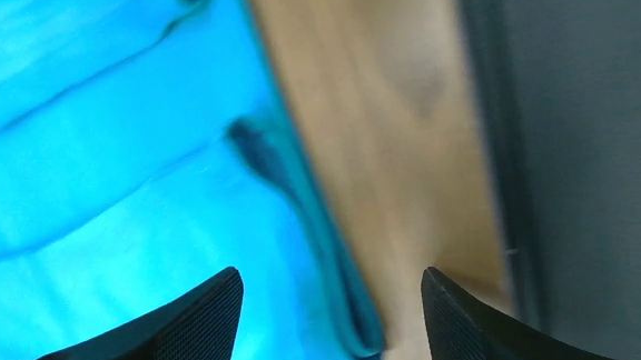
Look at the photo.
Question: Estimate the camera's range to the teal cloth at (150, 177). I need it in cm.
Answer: 19.9

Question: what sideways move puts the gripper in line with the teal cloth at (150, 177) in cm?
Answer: left 8.4

